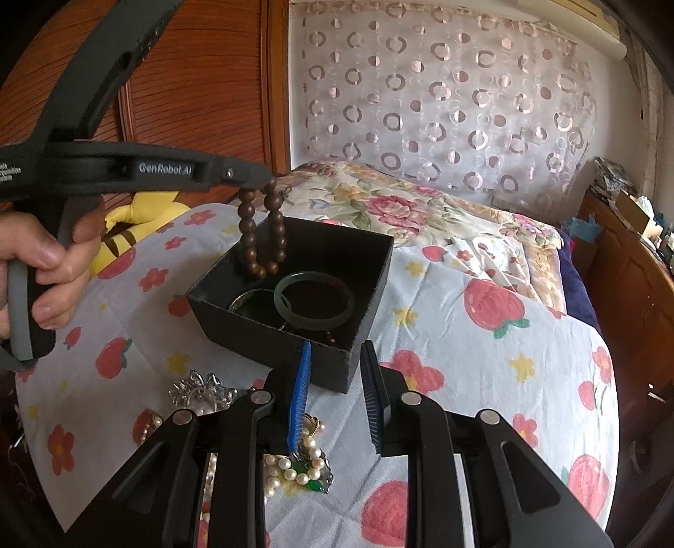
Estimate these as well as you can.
Out of the spot at pixel (242, 353) and the spot at pixel (394, 481), the one further from the camera is the spot at pixel (242, 353).
From the look of it, the spot at pixel (321, 330) is 19.8 cm from the camera.
The picture puts the spot at pixel (257, 306) at a depth of 22.7 cm.
Relative to the spot at pixel (201, 427), the spot at pixel (158, 345) is further back by 12.7 cm.
In camera coordinates, the spot at pixel (382, 143) has a depth of 174.2 cm.
A string stretched from the spot at pixel (382, 143) to the spot at pixel (394, 481) would measure 203.0 cm.
